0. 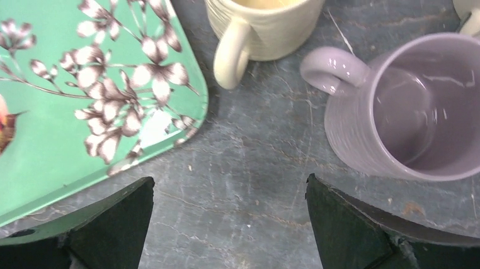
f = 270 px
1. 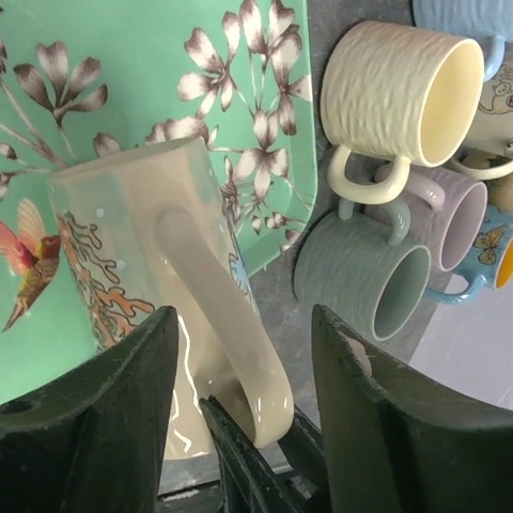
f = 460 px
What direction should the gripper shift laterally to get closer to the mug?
right
